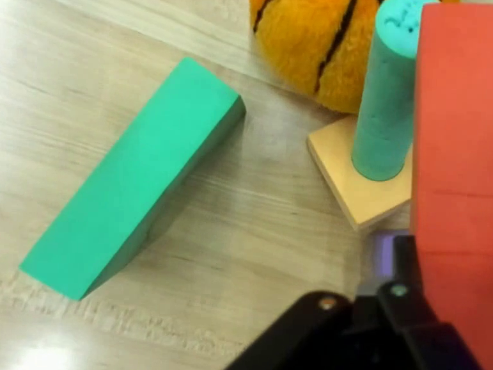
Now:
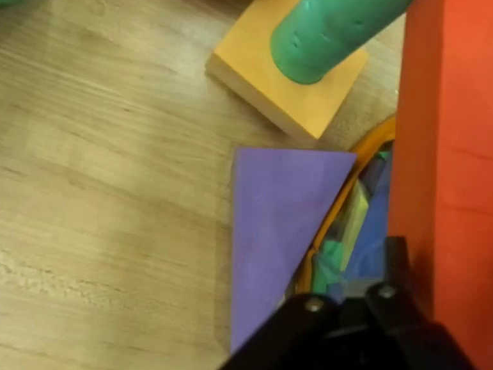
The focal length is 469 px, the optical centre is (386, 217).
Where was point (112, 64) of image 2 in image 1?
[282, 180]
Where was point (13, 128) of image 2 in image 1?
[216, 236]
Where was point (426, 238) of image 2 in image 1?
moved
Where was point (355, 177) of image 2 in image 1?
hidden
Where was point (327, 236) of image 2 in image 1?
hidden
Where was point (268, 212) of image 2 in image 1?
hidden
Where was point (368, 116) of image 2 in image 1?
hidden
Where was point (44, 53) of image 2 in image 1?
[236, 178]
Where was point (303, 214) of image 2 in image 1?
hidden
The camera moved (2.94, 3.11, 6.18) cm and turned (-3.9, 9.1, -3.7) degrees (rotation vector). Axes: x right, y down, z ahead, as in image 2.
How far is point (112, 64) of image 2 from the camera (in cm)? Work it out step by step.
Same point in image 1: (282, 180)
Lens distortion: small
Corrected for the turn = (282, 180) rotated by (3.9, -9.1, 3.7) degrees = (203, 135)
Shift in x = 203 − 112 = 91 px
Pixels from centre = 203 − 386 = -183 px
Depth = (focal length × move right − pixels from centre × move ahead) / shift = (469 × 2.94 − (-183) × 6.18) / 91 = (1378.86 − (-1130.94)) / 91 = 2509.8 / 91 = 27.6 cm
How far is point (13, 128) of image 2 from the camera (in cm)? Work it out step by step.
Same point in image 1: (216, 236)
Lens distortion: small
Corrected for the turn = (216, 236) rotated by (3.9, -9.1, 3.7) degrees = (126, 190)
Shift in x = 126 − 13 = 113 px
Pixels from centre = 126 − 386 = -260 px
Depth = (focal length × move right − pixels from centre × move ahead) / shift = (469 × 2.94 − (-260) × 6.18) / 113 = (1378.86 − (-1606.8)) / 113 = 2985.66 / 113 = 26.4 cm
